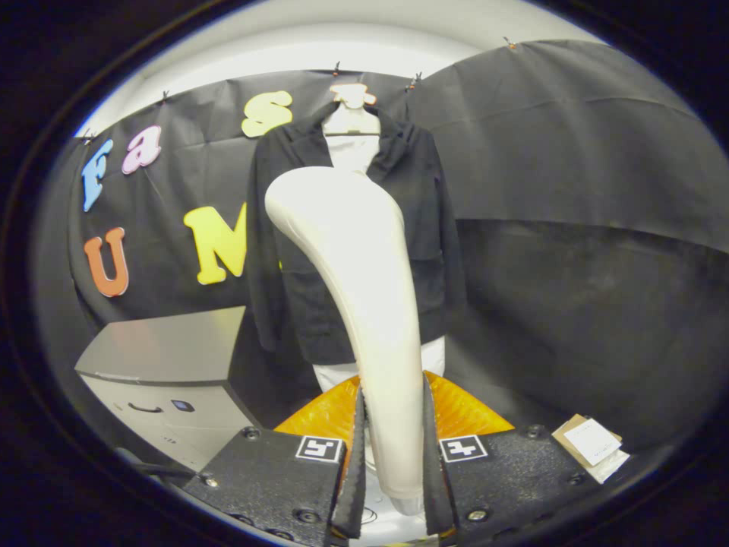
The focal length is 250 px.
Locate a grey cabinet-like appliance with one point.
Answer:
(163, 357)

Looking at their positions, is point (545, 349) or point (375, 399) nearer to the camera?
point (375, 399)

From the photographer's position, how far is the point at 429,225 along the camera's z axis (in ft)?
1.66

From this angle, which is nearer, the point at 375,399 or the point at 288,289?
the point at 375,399

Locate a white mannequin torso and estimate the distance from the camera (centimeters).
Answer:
(353, 144), 44.0 centimeters

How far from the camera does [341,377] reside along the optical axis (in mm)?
505

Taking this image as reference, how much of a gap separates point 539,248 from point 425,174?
1.193ft

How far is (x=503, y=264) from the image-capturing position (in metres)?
0.63

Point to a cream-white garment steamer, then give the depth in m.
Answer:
(353, 281), 0.120 m

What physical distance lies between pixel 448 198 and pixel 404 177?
13.0 centimetres

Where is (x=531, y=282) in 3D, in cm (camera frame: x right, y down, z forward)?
(45.1, 2.8, 55.2)

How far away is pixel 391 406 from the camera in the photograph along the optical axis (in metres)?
0.10

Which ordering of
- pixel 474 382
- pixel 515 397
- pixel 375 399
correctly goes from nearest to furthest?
pixel 375 399, pixel 515 397, pixel 474 382

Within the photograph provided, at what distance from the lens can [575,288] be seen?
0.44 meters

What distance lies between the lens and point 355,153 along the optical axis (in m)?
0.45

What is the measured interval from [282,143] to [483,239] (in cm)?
61.8

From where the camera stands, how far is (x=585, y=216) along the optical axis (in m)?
0.36

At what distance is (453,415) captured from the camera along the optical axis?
0.275ft

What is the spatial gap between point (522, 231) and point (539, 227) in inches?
2.12

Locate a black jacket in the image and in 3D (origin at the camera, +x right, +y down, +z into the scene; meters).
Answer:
(429, 228), at (0.138, -0.113, 0.507)

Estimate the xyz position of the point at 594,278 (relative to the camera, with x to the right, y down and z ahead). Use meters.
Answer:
(0.539, 0.011, 0.383)
